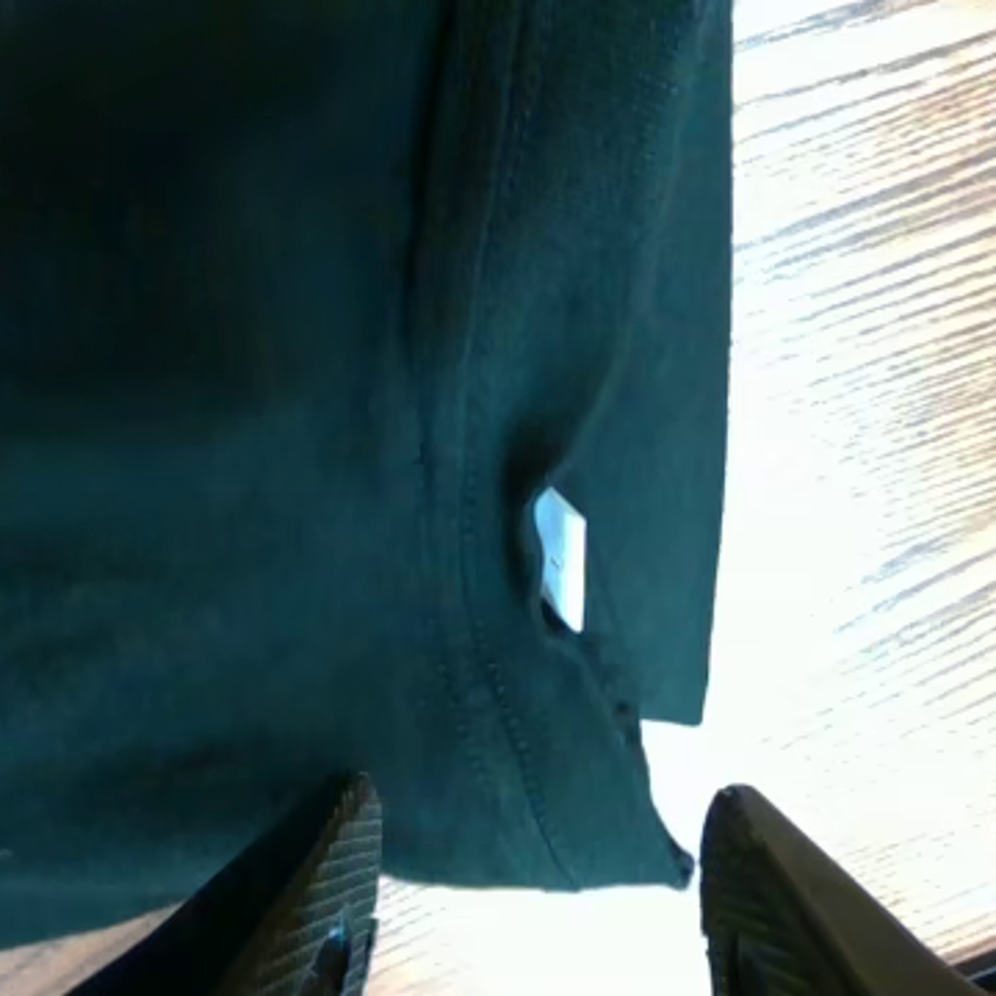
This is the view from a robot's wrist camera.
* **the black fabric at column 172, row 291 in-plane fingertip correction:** left by 0.064 metres, up by 0.036 metres
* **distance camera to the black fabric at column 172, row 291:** 0.156 metres
